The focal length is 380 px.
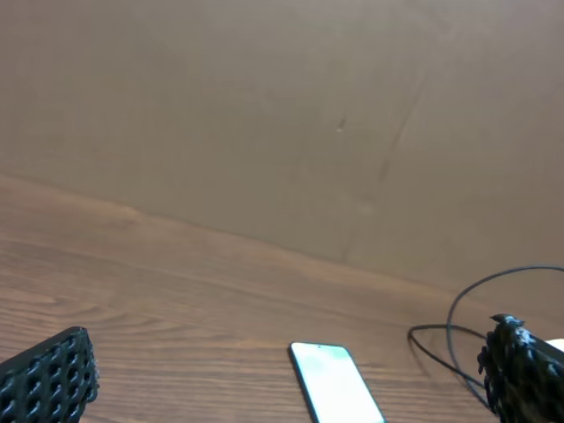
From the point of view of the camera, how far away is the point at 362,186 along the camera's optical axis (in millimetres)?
655

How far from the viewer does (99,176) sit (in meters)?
0.583

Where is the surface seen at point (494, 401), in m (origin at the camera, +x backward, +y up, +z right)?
(-0.090, -0.045, 0.050)

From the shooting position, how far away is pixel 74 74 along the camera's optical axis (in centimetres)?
52.8

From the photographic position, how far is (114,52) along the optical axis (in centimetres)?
52.5

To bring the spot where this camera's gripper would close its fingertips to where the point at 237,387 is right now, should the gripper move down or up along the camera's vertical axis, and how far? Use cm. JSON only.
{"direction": "down", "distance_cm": 12.9}

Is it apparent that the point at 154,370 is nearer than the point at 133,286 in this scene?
Yes

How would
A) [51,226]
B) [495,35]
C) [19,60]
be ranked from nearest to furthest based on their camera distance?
[51,226]
[19,60]
[495,35]

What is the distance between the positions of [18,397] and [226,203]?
1.860ft

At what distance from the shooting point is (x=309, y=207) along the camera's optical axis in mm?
654

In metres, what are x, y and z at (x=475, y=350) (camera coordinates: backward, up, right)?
(-0.569, -0.208, 0.289)

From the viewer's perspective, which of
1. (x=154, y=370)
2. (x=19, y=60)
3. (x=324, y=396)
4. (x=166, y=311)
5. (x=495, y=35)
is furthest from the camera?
(x=495, y=35)

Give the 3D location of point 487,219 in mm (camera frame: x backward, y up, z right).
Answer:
(-716, -14, 384)

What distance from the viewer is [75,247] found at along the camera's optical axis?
0.459 m

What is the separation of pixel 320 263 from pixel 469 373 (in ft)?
0.885

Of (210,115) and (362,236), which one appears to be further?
(362,236)

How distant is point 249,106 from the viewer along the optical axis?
1.896 ft

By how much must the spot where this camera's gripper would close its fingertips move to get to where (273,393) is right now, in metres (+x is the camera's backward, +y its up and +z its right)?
(-0.264, -0.138, -0.007)

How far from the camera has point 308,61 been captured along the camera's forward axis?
567mm

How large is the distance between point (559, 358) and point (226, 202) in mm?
575

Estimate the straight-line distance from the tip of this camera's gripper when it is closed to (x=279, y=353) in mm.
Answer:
341

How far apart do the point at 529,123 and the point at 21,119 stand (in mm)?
806

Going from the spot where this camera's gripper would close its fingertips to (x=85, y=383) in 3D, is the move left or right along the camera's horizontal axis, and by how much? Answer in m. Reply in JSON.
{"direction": "left", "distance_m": 0.045}

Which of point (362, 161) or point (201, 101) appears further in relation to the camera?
point (362, 161)

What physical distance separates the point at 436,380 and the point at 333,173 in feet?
1.104

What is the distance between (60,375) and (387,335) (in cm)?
50.2

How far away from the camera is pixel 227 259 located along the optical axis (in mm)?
560
